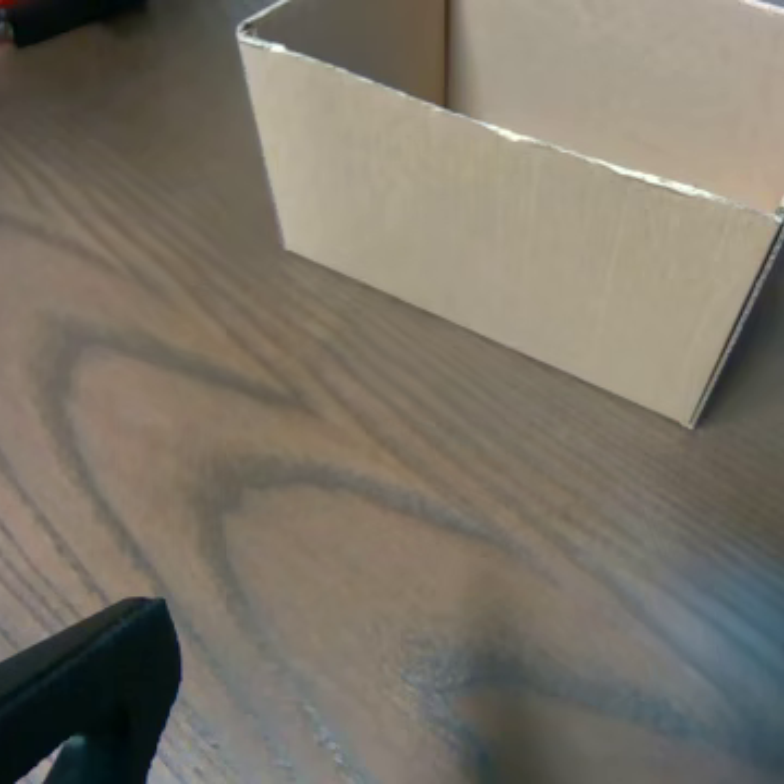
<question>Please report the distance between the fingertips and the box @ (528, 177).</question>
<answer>Close to 0.169 m.</answer>
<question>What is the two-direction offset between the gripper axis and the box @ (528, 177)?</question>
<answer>You'd move 0.008 m right and 0.039 m up.</answer>
